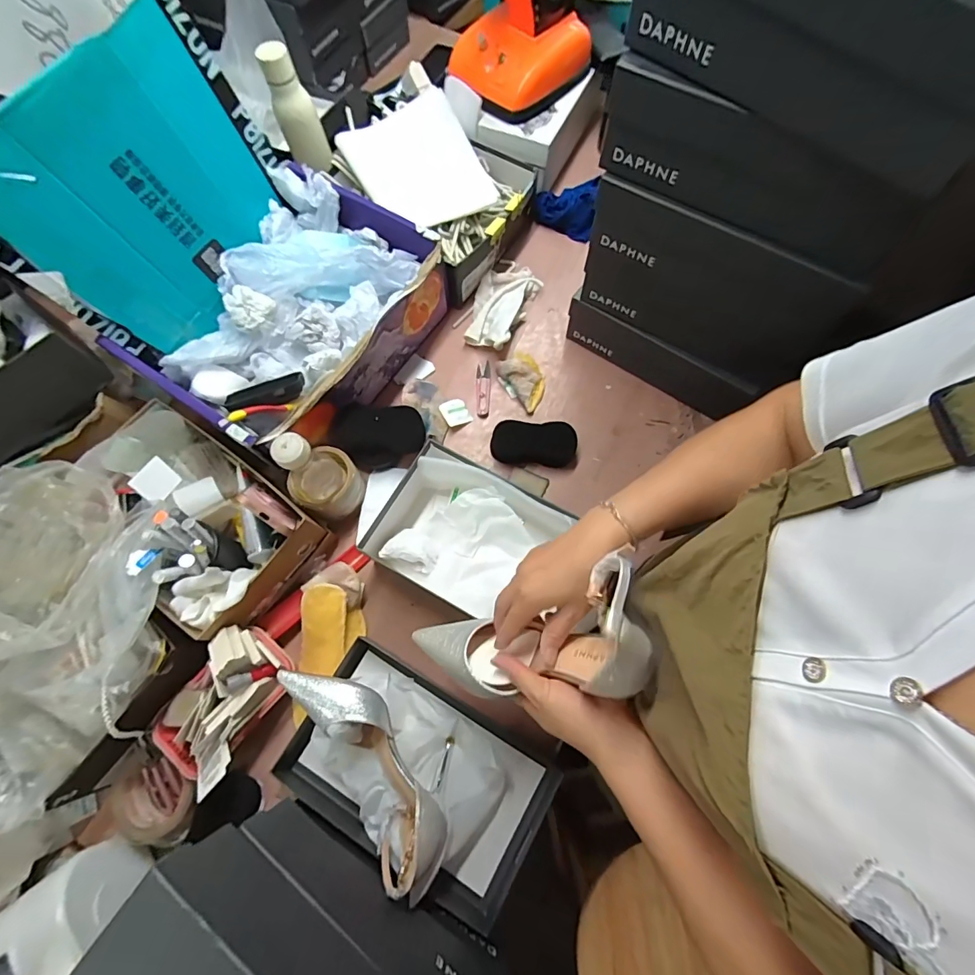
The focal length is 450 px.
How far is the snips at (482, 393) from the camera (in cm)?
74.5
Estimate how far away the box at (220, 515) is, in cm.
59.7
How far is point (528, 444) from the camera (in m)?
0.682
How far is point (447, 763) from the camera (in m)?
0.484
